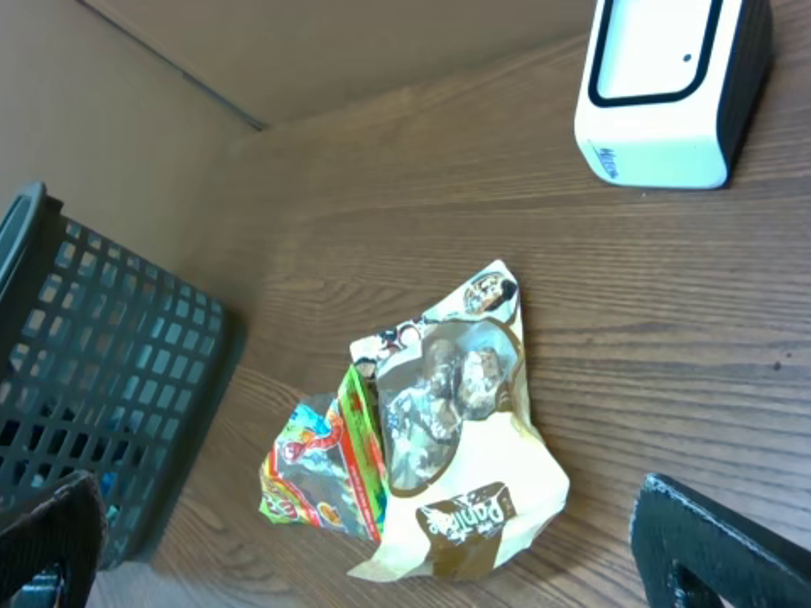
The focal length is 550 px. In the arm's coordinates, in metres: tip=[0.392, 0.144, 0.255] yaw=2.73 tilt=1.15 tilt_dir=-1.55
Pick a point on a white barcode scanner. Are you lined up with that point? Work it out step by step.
White barcode scanner: pixel (680, 51)
Where the gripper would land if lowered straight down: (743, 586)
Error right in the image: about 0.068 m (measured parallel to the ground, though from here the point appears left of the landing spot)
Error up in the image: about 0.267 m
Image right, in the arm's axes = (cos(yaw), sin(yaw)) = (cos(2.73), sin(2.73)) = (-0.916, 0.400)
Image up, in the arm's axes = (-sin(yaw), cos(yaw)) = (-0.400, -0.916)
Move = error right * image right + error up * image up = 0.068 * (-0.916, 0.400) + 0.267 * (-0.400, -0.916) = (-0.169, -0.217) m
Goal = tip + move = (0.392, 0.144) + (-0.169, -0.217) = (0.223, -0.073) m
Length of the move = sqrt((-0.169)^2 + (-0.217)^2) = 0.275 m
Lined up (within 0.02 m)? 0.275 >= 0.02, so no
